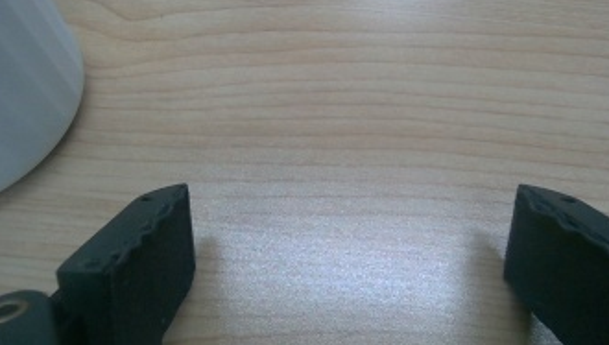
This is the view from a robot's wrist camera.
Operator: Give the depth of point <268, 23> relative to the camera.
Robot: Somewhere near 15.2 centimeters.
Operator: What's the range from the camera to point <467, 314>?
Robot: Estimated at 10.2 centimeters.
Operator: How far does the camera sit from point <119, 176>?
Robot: About 12.3 centimeters from the camera.
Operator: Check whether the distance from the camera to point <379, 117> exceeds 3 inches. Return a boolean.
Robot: true
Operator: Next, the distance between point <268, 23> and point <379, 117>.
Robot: Roughly 5.7 centimeters in a straight line.
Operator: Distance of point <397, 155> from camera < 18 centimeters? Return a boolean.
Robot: true
